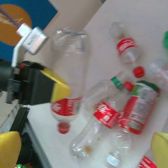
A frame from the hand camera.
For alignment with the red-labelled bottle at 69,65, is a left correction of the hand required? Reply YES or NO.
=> YES
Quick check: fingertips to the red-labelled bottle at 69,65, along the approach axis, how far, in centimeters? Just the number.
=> 16.3
